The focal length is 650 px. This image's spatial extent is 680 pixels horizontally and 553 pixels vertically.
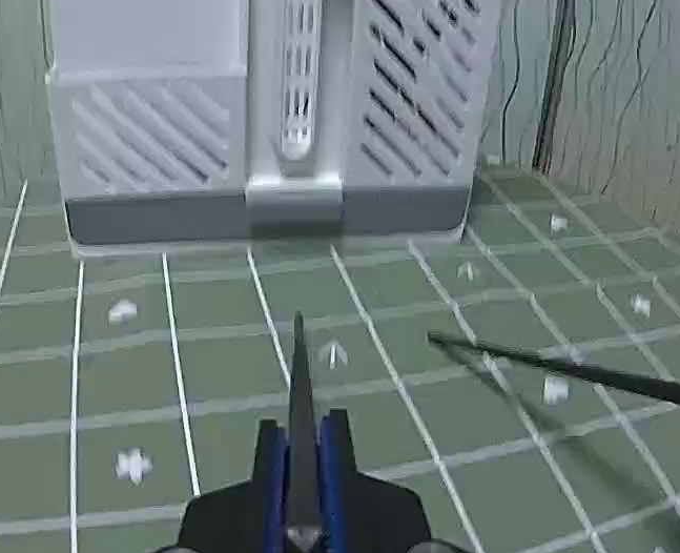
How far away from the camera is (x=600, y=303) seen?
0.35m

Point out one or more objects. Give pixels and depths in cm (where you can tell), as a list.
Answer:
- green checked tablecloth [3, 430]: 24.3 cm
- grey utensil holder [266, 83]: 32.1 cm
- black chopstick [300, 420]

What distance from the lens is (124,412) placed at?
0.26 metres

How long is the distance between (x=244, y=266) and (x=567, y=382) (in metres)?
0.18

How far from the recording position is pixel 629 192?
2.461ft

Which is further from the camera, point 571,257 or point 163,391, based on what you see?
point 571,257

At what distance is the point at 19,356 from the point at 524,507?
0.775 ft

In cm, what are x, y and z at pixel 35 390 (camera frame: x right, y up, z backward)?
(-13.6, -5.1, -26.4)

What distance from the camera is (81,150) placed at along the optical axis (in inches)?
12.30

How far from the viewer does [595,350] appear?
32.0 cm

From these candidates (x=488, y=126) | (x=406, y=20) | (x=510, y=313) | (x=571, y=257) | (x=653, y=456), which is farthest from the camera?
(x=488, y=126)

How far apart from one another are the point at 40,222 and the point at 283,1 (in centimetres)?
21.1

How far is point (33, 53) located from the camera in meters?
0.66

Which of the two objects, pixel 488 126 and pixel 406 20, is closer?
pixel 406 20

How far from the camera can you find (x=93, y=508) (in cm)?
22.0

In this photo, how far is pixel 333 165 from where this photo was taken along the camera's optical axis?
0.35m

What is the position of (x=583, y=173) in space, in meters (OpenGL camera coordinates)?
(0.295, 0.123, -0.736)

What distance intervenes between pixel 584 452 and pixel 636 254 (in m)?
0.19
